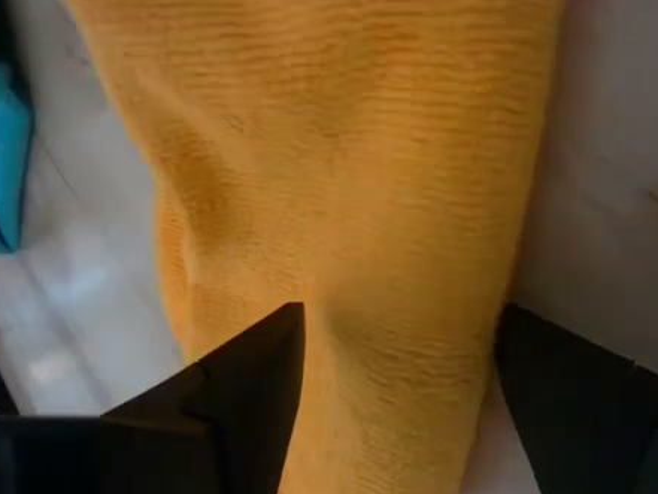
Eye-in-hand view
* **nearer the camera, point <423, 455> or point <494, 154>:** point <494, 154>
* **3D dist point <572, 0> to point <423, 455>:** 10.2 cm
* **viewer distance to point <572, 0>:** 7.9 cm
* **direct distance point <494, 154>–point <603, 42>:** 2.5 cm
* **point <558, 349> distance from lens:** 7.8 cm
